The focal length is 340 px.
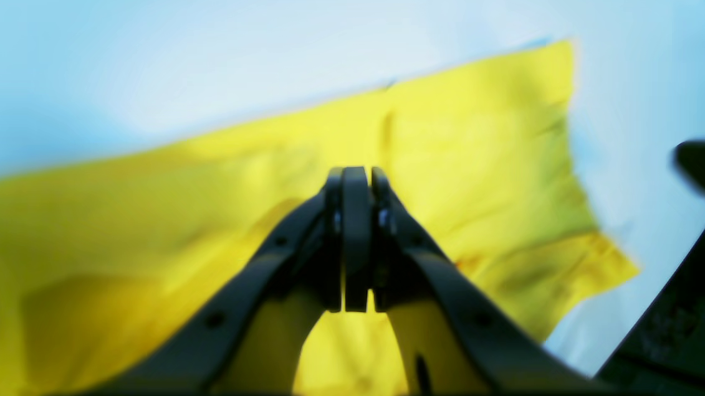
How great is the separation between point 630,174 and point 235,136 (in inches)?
15.01

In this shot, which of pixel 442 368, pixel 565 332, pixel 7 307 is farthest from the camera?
pixel 565 332

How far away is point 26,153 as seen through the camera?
5.19 inches

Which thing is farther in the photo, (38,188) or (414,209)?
(414,209)

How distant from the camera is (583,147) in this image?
297 millimetres

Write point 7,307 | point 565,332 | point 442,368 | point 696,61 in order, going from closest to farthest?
point 442,368, point 7,307, point 565,332, point 696,61

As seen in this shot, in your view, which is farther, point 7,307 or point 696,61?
point 696,61

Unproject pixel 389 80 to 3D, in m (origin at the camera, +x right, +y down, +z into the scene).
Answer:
(0.022, -0.071, 0.206)

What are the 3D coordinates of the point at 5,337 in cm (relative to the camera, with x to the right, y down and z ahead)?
(-13.4, 5.4, 12.7)

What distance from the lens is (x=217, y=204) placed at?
0.161 metres

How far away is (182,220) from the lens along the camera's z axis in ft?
0.508

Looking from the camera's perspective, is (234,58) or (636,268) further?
(636,268)

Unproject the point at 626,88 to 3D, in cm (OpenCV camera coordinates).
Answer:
(26.9, -10.8, 33.2)

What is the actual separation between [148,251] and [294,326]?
0.318ft

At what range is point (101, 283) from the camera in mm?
141

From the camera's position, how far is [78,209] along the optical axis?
139mm

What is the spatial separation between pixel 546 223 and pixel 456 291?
230 mm

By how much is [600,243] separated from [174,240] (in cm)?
33.0

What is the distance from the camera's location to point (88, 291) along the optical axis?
5.47 inches

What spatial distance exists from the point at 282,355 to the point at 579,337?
1.042 ft

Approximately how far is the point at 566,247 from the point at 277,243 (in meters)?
0.266

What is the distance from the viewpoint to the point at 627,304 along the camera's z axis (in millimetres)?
335

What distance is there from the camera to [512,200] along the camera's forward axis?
0.247 metres
